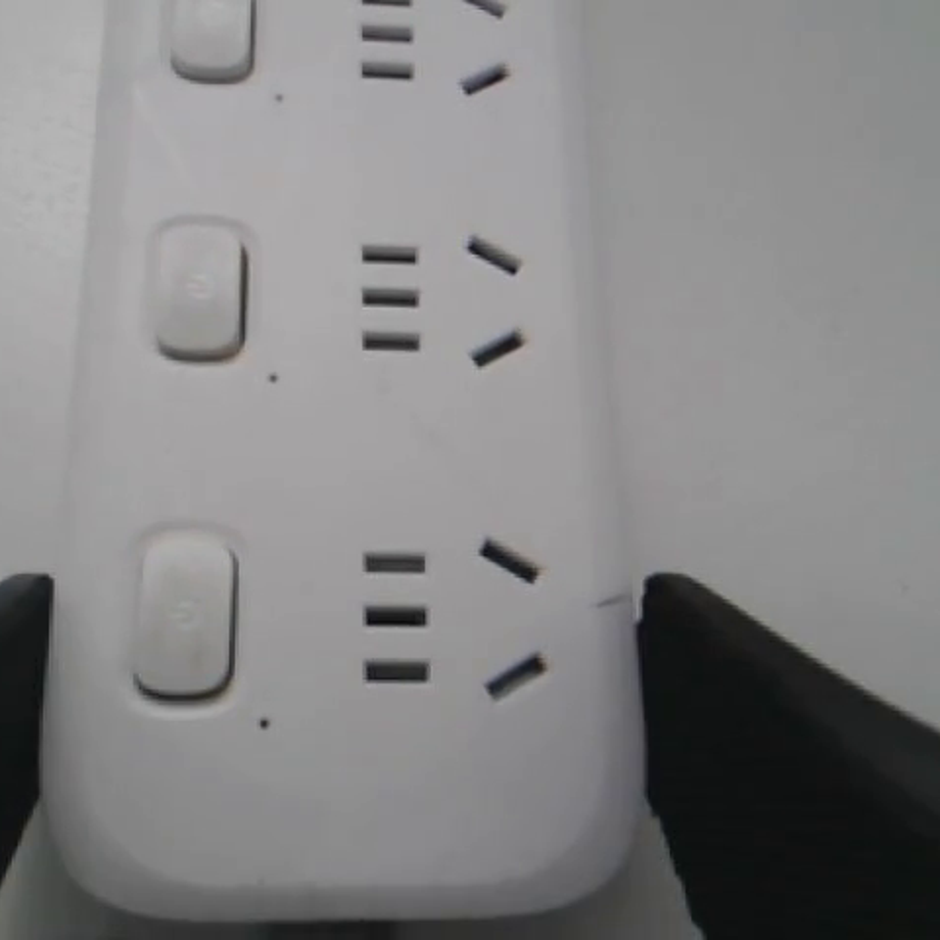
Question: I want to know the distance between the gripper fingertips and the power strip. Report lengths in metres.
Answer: ~0.024 m

